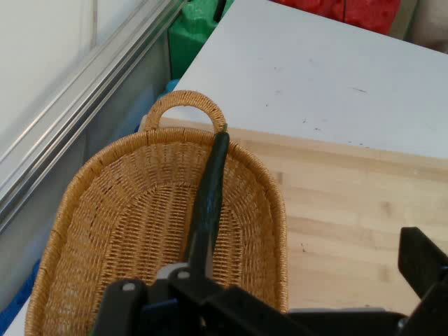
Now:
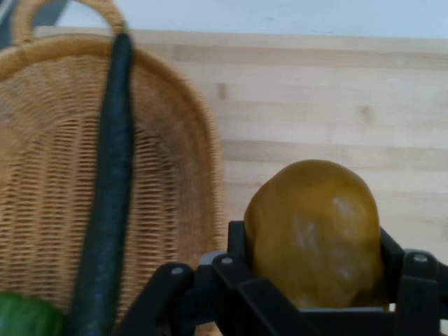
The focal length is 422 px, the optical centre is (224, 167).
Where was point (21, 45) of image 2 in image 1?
[149, 131]
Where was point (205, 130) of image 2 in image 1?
[273, 205]
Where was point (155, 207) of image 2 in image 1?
[225, 258]
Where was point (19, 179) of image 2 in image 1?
[125, 226]
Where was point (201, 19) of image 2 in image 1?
[264, 123]
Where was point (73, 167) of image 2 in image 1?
[165, 221]
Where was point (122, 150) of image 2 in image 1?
[213, 212]
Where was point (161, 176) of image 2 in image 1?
[231, 235]
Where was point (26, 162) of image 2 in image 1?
[131, 214]
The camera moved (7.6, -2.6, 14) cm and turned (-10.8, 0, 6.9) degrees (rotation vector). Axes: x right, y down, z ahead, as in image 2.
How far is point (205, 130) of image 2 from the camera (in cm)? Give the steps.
In image 1: (273, 205)
Lens distortion: small
With the camera's turn undone = (273, 205) rotated by (10.8, 0, -6.9) degrees = (273, 119)
Parallax in x = 273 − 205 = 68 px
Pixels from centre = 273 − 224 = 49 px
Depth = (focal length × move right − pixels from centre × move ahead) / parallax = (422 × 7.6 − 49 × 14) / 68 = (3207.2 − 686) / 68 = 2521.2 / 68 = 37.1 cm
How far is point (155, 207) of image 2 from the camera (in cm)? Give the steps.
In image 1: (225, 258)
Lens distortion: small
With the camera's turn undone = (225, 258) rotated by (10.8, 0, -6.9) degrees = (231, 177)
Parallax in x = 231 − 155 = 76 px
Pixels from centre = 231 − 224 = 7 px
Depth = (focal length × move right − pixels from centre × move ahead) / parallax = (422 × 7.6 − 7 × 14) / 76 = (3207.2 − 98) / 76 = 3109.2 / 76 = 40.9 cm
